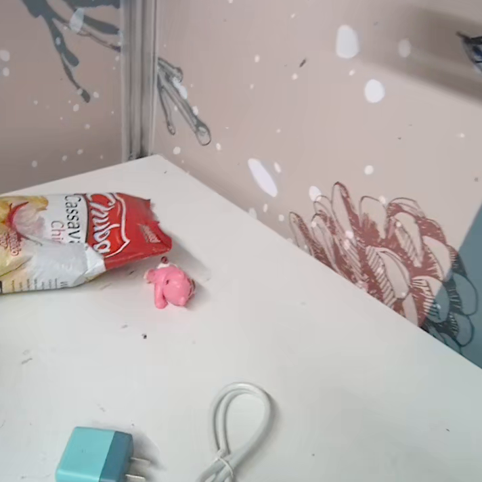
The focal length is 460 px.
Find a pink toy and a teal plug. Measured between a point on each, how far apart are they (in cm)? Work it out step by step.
Pink toy: at (167, 277), depth ~ 48.4 cm
Teal plug: at (95, 457), depth ~ 32.7 cm
Gap in the image plane ~ 12.1 cm
Depth gap = 48.4 - 32.7 = 15.7 cm
Total distance = sqrt(gap in the image plane**2 + depth gap**2) = sqrt(12.1**2 + 15.7**2) = 19.8 cm
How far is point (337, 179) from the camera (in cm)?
58.2
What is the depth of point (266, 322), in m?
0.497
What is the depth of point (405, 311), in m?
0.564
